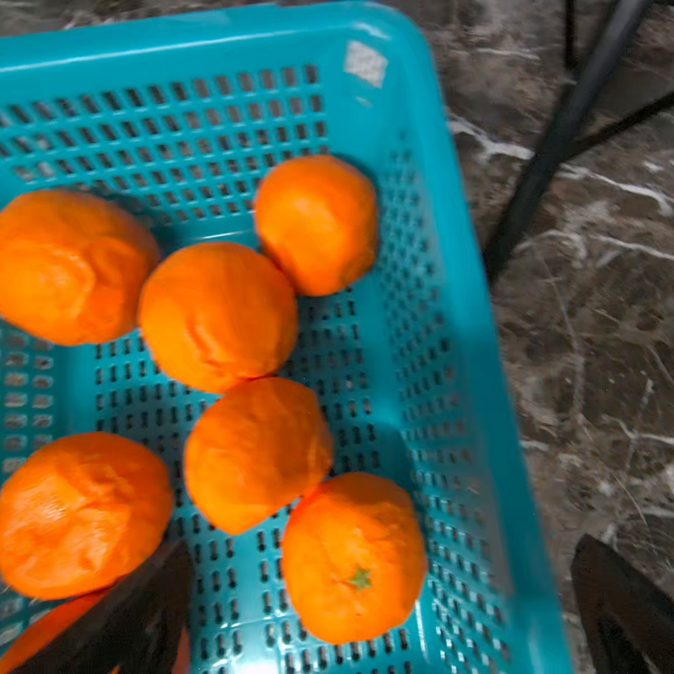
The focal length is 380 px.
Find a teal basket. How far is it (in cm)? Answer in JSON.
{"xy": [155, 113], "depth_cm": 17.8}
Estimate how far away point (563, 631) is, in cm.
12.1
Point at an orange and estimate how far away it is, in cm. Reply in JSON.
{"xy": [65, 256], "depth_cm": 18.0}
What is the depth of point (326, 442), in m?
0.187
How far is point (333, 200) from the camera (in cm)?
18.9
